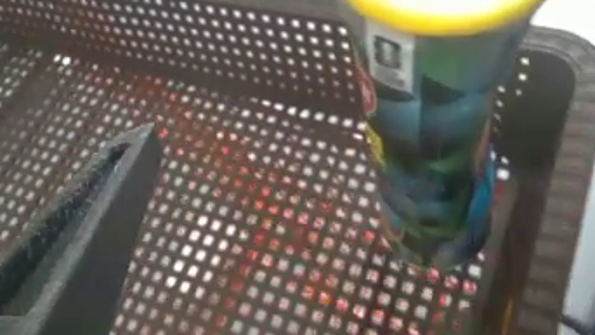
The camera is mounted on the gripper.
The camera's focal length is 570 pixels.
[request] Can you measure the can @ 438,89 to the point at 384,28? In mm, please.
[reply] approximately 29 millimetres
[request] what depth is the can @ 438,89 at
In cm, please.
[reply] approximately 17.8 centimetres
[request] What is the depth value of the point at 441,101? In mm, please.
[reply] approximately 183 millimetres
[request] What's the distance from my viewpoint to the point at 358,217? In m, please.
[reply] approximately 0.387 metres
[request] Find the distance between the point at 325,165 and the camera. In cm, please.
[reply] approximately 40.9 centimetres
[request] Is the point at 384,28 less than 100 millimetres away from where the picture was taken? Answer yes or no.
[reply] no
